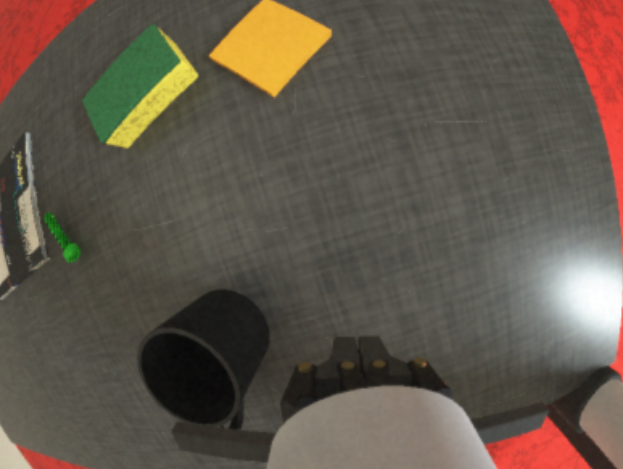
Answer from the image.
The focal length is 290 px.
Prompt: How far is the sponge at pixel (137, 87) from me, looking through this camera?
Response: 0.173 m

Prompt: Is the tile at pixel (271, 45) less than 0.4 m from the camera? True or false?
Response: true

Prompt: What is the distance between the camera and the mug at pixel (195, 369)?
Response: 0.200 m

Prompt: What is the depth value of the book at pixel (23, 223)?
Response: 0.233 m

